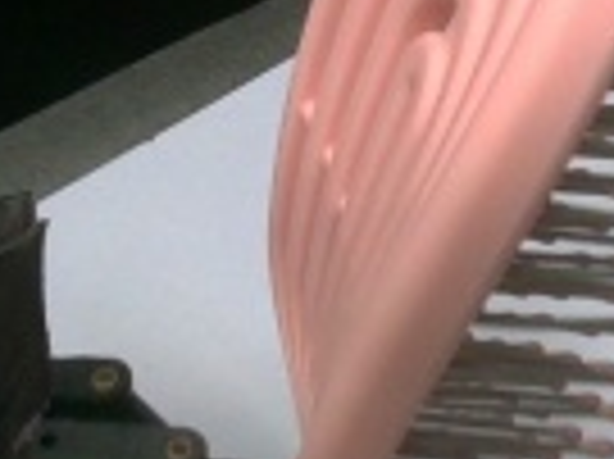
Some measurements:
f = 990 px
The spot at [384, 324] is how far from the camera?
8 centimeters
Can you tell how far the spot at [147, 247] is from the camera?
41 centimeters
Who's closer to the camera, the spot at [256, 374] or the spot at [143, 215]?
the spot at [256, 374]
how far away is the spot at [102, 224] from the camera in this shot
43 centimeters
